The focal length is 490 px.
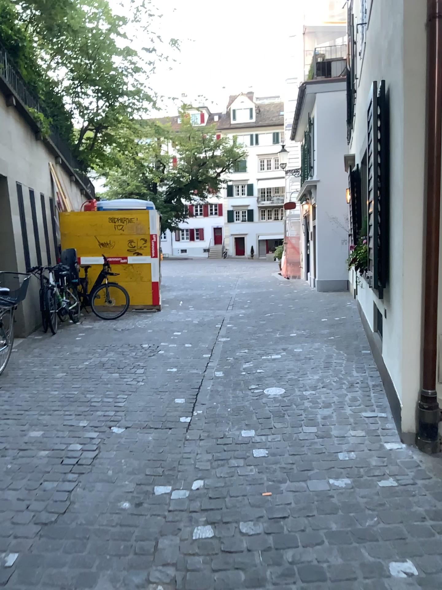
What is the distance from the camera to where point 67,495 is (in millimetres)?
2566

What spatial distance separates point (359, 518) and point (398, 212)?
1731mm

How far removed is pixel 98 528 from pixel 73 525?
0.12m

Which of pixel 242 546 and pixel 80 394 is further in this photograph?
pixel 80 394

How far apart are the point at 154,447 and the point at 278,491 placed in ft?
3.23

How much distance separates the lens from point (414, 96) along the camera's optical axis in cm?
281

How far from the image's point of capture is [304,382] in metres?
4.45

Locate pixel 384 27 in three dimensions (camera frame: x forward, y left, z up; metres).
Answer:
(3.62, -1.21, 1.93)

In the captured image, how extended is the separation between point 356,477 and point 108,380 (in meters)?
2.84

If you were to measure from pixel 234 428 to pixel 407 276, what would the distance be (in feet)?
5.17

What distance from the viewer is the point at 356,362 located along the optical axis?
499 cm

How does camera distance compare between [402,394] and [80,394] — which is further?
[80,394]

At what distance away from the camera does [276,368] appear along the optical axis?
16.4 ft

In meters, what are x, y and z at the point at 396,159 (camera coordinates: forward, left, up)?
(2.98, -1.07, 0.79)

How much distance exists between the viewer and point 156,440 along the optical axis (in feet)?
10.9

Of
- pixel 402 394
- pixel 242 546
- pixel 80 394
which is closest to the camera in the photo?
pixel 242 546

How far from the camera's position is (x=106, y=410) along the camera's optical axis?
155 inches

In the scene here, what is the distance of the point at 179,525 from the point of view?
2.29 meters

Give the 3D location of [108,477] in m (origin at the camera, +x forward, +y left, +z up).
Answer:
(2.79, 0.64, -1.07)

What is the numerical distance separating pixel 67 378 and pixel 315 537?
3.34 m

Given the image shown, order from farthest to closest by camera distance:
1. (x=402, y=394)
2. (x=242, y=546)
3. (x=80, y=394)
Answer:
(x=80, y=394) > (x=402, y=394) > (x=242, y=546)

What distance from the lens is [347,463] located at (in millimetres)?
2807
